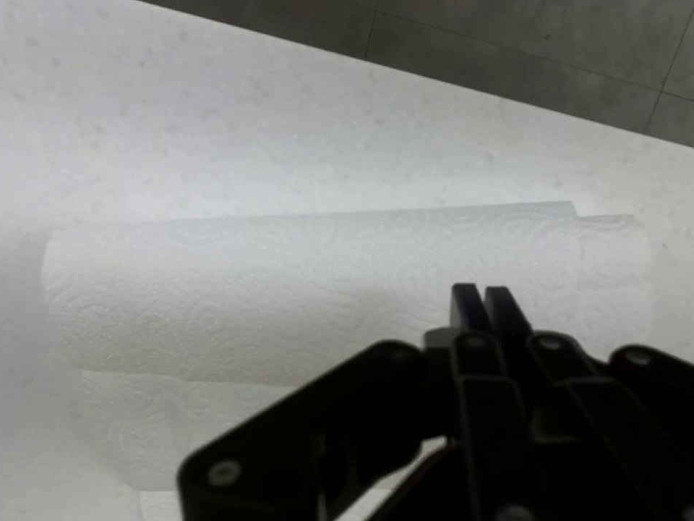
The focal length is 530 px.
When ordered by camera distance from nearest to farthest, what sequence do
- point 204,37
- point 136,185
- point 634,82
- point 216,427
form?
point 204,37, point 136,185, point 216,427, point 634,82

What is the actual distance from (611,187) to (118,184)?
0.788 ft

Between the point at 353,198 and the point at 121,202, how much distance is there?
113 millimetres

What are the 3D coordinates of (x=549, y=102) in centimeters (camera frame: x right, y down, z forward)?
(43.7, -34.1, 111.6)

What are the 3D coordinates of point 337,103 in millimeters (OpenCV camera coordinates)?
(-4, -73, 248)

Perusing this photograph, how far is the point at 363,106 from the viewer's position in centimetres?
24.7

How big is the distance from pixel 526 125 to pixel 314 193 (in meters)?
0.107

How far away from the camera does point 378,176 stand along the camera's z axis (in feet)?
0.844

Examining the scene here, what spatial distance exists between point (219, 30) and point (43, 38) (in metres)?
0.078

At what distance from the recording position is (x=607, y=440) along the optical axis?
8.5 centimetres

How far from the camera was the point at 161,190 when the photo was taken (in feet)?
0.869

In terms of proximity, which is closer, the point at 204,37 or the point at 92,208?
the point at 204,37

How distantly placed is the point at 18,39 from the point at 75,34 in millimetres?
25

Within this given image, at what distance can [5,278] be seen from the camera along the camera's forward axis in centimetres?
28.5

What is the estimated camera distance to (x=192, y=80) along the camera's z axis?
0.248 m

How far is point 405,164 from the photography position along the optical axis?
25.5cm

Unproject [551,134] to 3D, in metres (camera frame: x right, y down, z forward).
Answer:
(0.098, -0.060, 0.247)

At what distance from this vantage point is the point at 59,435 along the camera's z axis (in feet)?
1.037

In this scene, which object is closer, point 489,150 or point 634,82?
point 489,150

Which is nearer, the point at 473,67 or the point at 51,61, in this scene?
the point at 51,61

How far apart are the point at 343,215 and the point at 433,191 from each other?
1.79 inches

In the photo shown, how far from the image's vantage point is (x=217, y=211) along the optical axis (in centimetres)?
26.7

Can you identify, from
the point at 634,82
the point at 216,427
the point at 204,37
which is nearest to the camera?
the point at 204,37
